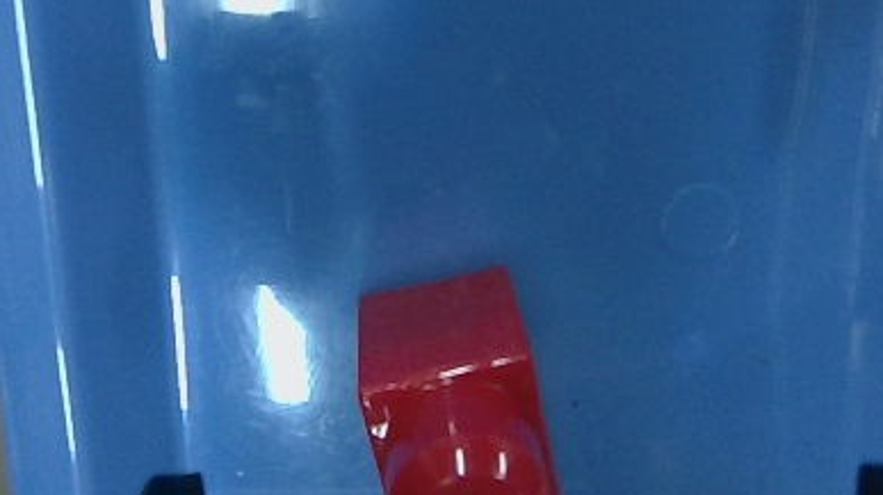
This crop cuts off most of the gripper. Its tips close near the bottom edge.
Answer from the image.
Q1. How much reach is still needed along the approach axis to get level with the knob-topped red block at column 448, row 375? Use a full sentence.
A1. Along where the gripper points, the separation between its tips and the knob-topped red block at column 448, row 375 is 0.023 m.

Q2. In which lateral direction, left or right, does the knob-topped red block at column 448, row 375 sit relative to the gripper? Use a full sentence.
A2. To line up with the knob-topped red block at column 448, row 375, the gripper must shift left.

